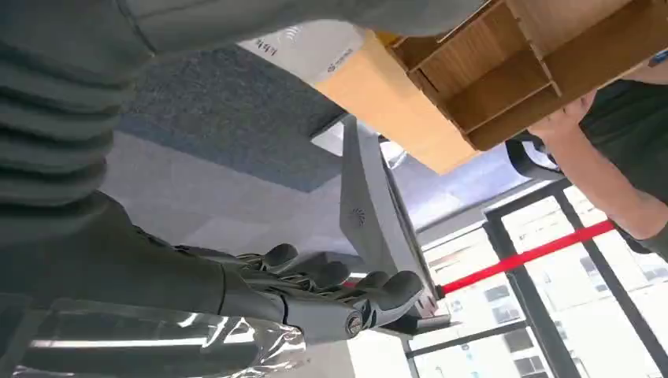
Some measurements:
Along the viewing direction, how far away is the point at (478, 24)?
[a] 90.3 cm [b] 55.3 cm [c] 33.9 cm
[c]
